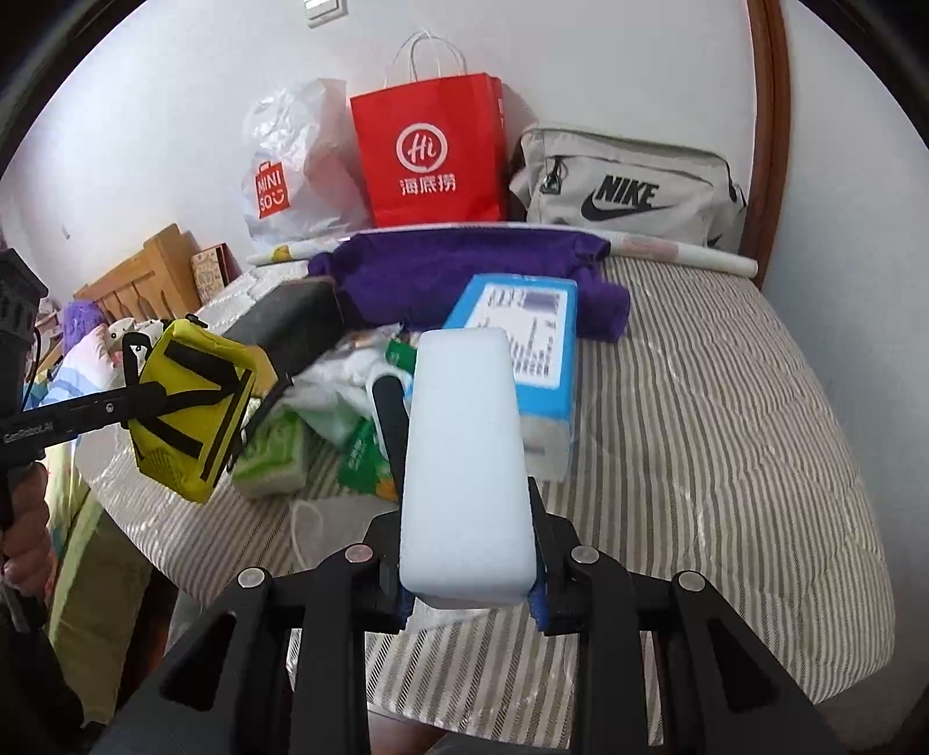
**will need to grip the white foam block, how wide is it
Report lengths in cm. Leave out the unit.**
3.2

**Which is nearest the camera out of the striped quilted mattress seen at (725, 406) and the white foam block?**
white foam block

